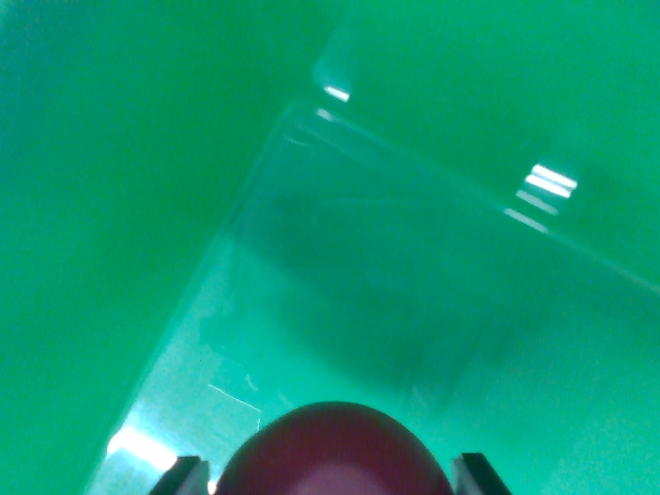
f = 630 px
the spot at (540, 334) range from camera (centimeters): 21.4
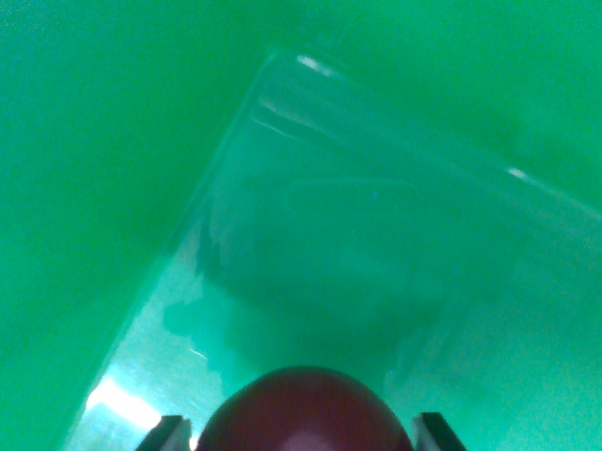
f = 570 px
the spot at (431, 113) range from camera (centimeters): 17.8
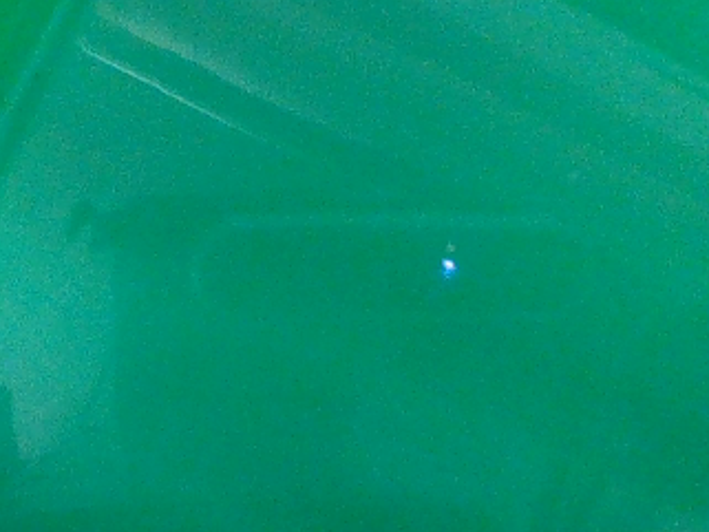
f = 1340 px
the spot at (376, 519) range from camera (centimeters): 14.9
